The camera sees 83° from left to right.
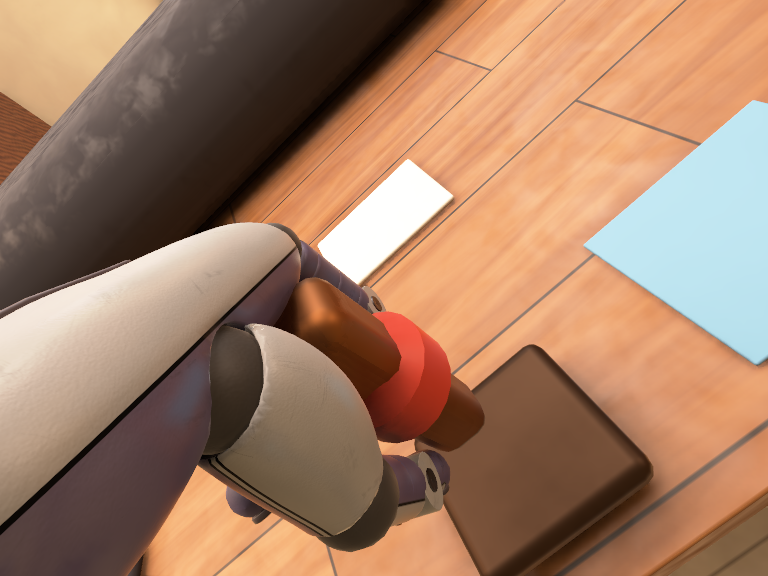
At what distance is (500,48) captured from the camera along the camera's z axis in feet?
1.577

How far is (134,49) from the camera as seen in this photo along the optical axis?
0.590 m

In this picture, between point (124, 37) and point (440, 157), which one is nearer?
point (440, 157)

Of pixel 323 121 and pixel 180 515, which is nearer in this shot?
pixel 180 515

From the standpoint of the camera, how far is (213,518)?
37.6cm

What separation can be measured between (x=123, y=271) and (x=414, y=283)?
12.09 inches

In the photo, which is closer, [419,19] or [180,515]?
[180,515]

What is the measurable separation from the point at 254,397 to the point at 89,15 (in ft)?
9.312

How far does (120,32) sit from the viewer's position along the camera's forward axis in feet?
7.225

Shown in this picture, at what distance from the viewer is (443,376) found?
13.8 cm

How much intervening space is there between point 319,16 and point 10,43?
2440 mm

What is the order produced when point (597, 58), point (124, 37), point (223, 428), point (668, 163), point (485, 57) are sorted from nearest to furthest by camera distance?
point (223, 428)
point (668, 163)
point (597, 58)
point (485, 57)
point (124, 37)

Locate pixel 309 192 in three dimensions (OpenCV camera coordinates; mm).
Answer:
(-99, -126, 570)

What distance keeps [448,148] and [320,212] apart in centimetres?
17.5

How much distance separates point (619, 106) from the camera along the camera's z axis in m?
0.344

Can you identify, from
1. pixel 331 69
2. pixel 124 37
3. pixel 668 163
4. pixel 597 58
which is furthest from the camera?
pixel 124 37

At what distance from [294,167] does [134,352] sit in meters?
0.610

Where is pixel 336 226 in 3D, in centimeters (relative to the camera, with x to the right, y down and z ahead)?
(-5.4, -7.0, 49.3)

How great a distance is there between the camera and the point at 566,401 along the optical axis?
0.225 m

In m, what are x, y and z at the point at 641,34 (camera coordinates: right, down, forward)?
(0.221, -0.217, 0.369)

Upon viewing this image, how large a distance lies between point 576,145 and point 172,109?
1.592ft

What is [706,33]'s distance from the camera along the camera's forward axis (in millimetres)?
331

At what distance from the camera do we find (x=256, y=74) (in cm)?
55.6
